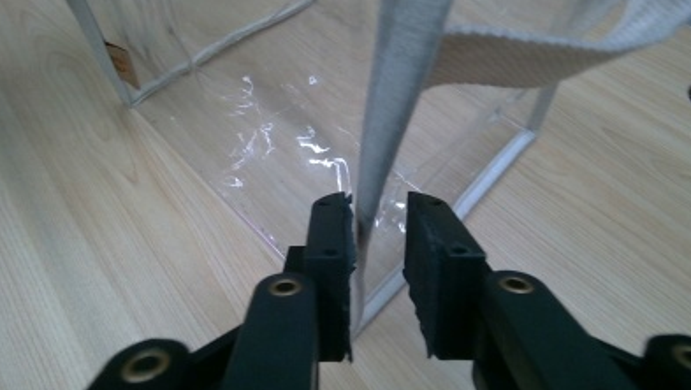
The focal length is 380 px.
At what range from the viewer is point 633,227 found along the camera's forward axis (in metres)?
0.244

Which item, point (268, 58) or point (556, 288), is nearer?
point (556, 288)

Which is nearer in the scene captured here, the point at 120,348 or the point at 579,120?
the point at 120,348

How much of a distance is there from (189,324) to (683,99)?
40.0 centimetres

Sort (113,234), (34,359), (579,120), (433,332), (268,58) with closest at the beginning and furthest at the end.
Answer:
(433,332) < (34,359) < (113,234) < (579,120) < (268,58)

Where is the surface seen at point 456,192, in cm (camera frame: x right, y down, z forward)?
(7.4, -0.2, 25.6)

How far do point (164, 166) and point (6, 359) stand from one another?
0.134 metres

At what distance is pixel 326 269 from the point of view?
0.075 m

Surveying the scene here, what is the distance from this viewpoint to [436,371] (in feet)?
0.641

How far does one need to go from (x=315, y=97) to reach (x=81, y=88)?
0.615 ft

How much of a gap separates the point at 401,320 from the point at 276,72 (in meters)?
0.218

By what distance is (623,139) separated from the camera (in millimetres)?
283

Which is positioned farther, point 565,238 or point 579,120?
point 579,120

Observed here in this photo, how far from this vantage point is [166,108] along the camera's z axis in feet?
0.963

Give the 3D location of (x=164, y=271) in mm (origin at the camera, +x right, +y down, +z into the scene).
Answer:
(-105, 45, 221)

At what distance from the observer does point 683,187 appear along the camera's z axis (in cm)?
26.2

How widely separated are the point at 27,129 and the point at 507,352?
1.133 ft

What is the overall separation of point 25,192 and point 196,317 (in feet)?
0.495

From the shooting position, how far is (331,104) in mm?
296

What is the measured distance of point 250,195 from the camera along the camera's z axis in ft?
0.821

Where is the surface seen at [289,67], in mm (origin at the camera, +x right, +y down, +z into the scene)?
(-47, -106, 319)

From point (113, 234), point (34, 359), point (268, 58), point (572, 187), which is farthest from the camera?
point (268, 58)

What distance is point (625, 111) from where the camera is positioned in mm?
300
